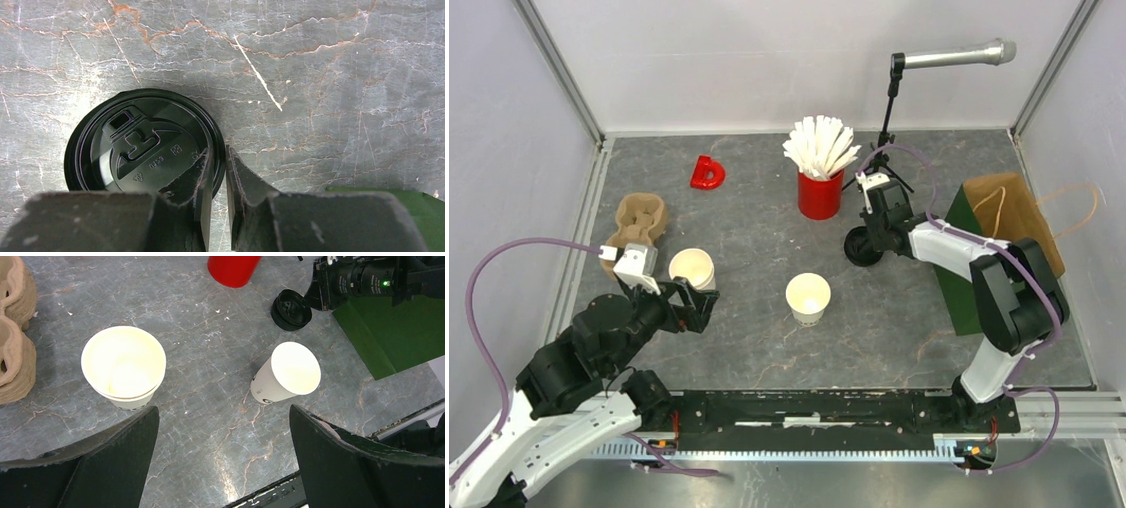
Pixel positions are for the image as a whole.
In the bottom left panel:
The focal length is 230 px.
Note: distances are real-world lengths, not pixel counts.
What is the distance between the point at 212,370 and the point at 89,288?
26.6 cm

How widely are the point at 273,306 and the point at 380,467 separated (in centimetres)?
49.2

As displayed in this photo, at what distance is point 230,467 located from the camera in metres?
0.376

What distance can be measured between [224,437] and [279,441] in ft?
0.356

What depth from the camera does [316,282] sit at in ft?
1.419

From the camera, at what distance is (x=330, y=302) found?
0.427 metres

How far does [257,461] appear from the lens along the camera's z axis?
0.394m

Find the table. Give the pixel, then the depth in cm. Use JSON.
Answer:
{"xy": [209, 387], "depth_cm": 41.3}

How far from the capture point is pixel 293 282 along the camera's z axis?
0.589 metres

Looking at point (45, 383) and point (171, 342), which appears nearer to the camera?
point (45, 383)

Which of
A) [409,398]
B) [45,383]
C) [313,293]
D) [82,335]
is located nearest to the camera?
[45,383]

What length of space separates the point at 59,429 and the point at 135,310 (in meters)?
0.234

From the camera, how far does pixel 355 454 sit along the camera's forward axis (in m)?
0.074

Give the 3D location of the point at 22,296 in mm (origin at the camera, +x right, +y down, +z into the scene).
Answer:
(-266, -112, 294)

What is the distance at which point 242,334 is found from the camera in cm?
47.8

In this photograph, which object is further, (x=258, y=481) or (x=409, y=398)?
(x=409, y=398)

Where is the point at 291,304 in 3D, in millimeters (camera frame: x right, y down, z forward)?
(149, -177, 510)

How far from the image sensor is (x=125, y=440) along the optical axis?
99mm
